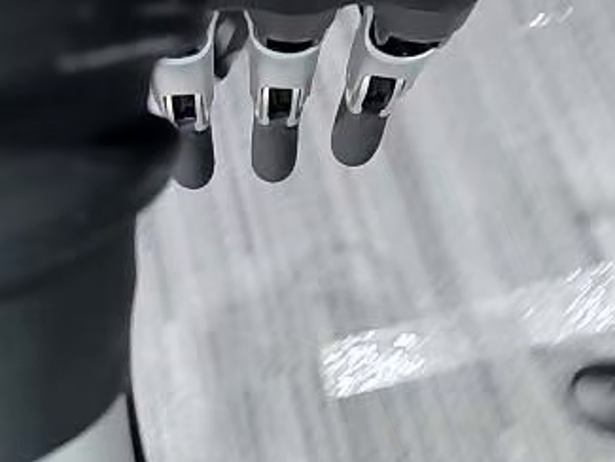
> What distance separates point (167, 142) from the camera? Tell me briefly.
Depth: 62mm.
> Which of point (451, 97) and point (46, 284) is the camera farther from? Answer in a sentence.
Point (451, 97) is farther.
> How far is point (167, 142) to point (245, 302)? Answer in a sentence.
They're about 640mm apart.
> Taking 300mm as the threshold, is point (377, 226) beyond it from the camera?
yes
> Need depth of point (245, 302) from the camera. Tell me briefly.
692mm from the camera.
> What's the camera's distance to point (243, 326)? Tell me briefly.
About 687mm from the camera.
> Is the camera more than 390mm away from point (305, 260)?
yes
